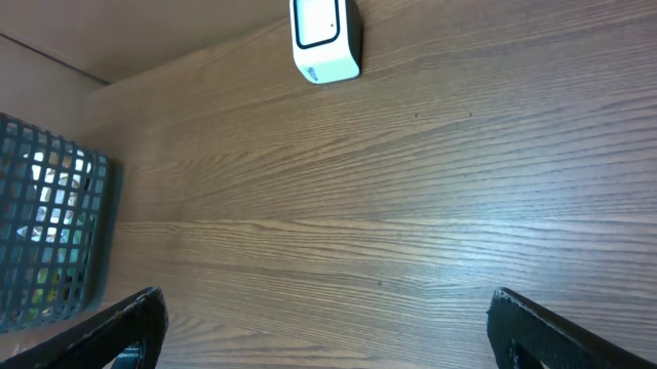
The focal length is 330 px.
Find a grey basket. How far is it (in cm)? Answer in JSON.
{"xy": [55, 173], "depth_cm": 62.3}
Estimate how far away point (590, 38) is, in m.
0.357
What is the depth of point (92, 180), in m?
0.685
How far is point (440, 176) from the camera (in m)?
0.403
